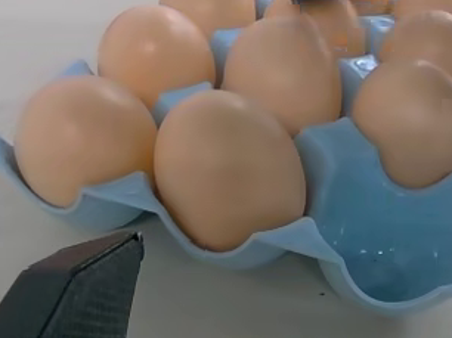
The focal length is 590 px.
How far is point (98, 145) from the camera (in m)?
0.133
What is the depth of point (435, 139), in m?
0.152
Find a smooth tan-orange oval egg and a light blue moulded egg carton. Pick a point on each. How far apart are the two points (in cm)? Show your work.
Smooth tan-orange oval egg: pixel (412, 112), depth ≈ 15.1 cm
Light blue moulded egg carton: pixel (393, 247), depth ≈ 15.2 cm
Gap in the image plane ≈ 3.5 cm
Depth gap = 15.2 - 15.1 = 0.1 cm
Straight-line distance = sqrt(gap in the image plane^2 + depth gap^2) = sqrt(3.5^2 + 0.1^2) = 3.5 cm
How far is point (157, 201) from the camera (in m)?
0.130
